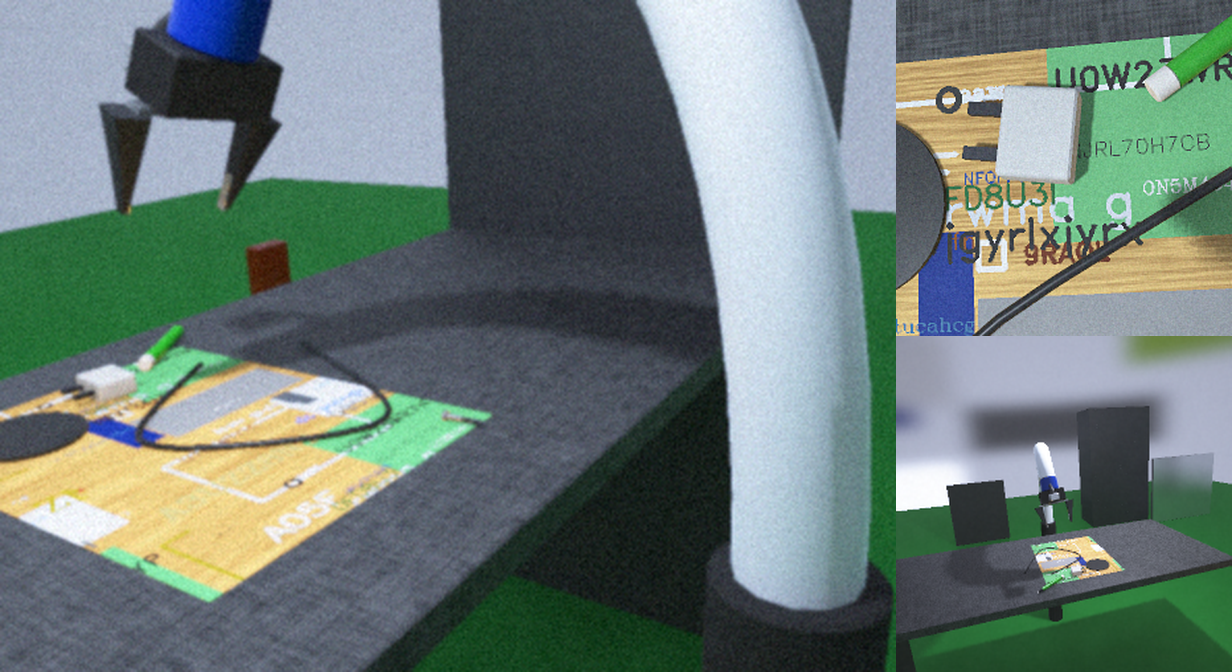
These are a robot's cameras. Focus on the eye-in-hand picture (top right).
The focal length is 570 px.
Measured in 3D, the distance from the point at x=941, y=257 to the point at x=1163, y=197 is 11.2cm.
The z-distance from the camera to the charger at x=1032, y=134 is 26.4cm.
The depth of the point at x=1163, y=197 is 26.9cm.
